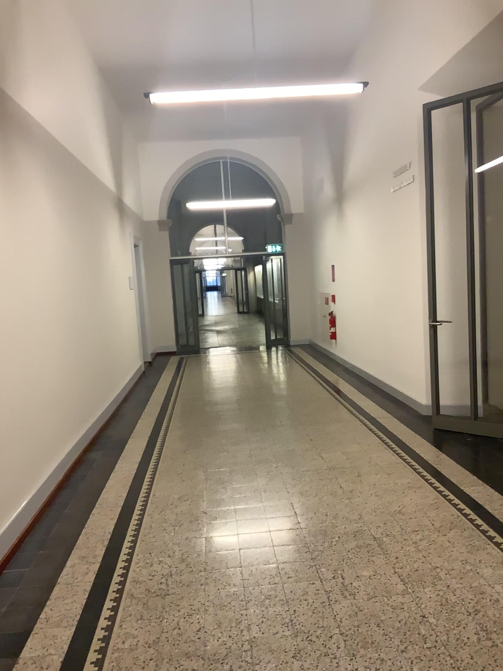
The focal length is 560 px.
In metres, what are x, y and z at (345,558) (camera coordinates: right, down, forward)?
(0.52, 1.26, 3.07)

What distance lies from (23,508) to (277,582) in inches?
64.1

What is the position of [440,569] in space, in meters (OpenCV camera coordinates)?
(0.99, 1.25, 2.90)

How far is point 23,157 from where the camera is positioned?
408 cm

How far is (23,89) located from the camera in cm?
441

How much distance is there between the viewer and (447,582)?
2781 millimetres

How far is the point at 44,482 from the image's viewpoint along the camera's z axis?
403 centimetres

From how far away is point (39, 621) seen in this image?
2.65 m

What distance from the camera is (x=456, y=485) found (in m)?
3.98

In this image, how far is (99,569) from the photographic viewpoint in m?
3.11

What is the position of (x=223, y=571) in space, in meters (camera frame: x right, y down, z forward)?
(-0.15, 1.31, 3.01)

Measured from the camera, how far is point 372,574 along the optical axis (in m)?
2.89

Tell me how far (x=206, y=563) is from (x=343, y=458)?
1.91 metres

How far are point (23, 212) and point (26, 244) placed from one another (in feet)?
0.74

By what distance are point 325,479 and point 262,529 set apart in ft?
3.06

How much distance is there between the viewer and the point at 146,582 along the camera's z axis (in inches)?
116
